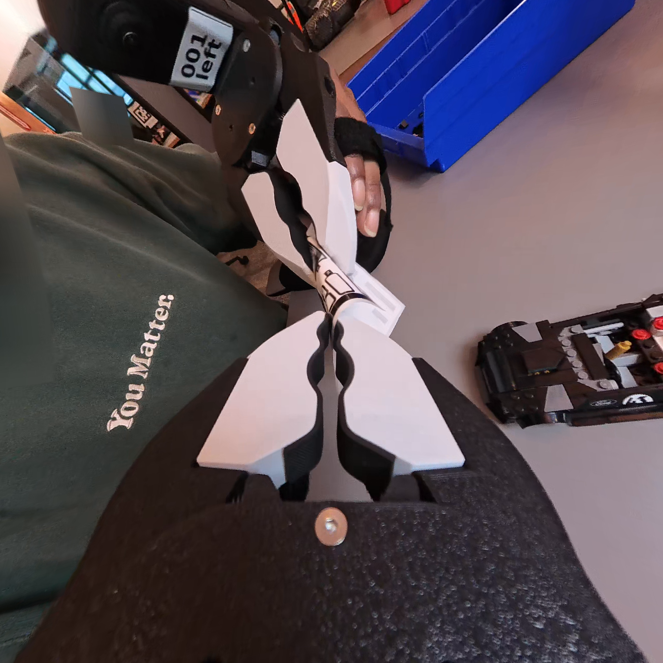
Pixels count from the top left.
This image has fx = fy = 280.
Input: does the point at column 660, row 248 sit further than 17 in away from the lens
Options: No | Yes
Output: No
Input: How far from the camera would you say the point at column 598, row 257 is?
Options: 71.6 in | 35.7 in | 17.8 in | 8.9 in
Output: 8.9 in
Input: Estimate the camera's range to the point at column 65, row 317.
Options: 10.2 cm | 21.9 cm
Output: 21.9 cm
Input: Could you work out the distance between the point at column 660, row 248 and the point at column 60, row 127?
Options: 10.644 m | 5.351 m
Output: 5.351 m
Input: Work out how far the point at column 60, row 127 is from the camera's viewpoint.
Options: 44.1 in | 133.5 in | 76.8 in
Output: 133.5 in
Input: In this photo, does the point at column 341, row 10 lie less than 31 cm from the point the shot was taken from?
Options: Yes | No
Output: No
